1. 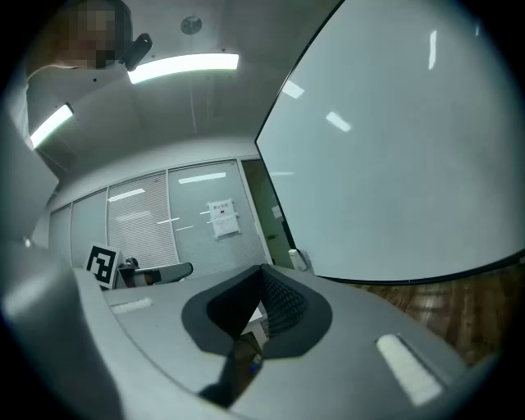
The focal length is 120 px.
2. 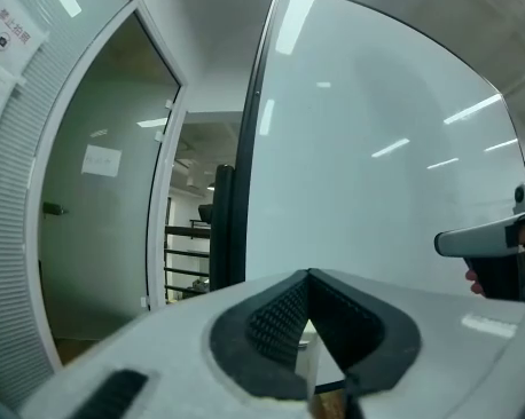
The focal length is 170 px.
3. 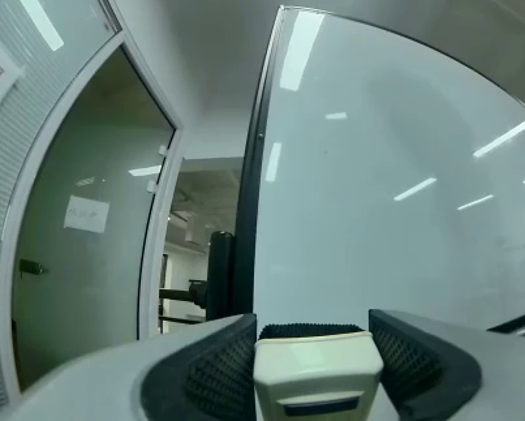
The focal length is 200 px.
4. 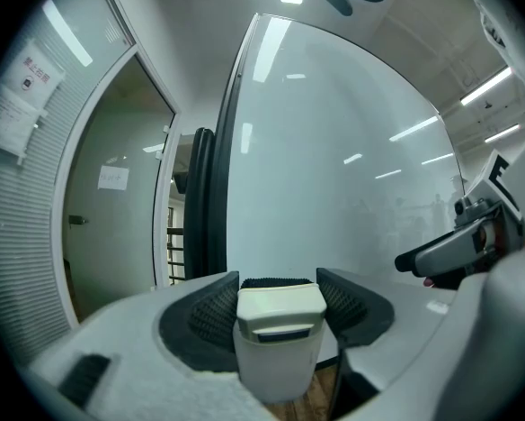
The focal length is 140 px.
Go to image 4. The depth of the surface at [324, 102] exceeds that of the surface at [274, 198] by 0.02 m.
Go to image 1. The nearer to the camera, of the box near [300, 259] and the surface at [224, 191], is the box near [300, 259].
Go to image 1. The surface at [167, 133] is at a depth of 1.72 m.
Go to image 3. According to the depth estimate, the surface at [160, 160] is 1.61 m from the camera.
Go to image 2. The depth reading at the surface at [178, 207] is 4.18 m.
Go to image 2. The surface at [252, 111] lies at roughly 0.21 m from the camera.
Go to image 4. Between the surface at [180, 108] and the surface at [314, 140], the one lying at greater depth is the surface at [180, 108].
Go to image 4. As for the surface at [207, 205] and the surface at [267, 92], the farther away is the surface at [267, 92].
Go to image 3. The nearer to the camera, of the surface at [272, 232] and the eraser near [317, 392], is the eraser near [317, 392].
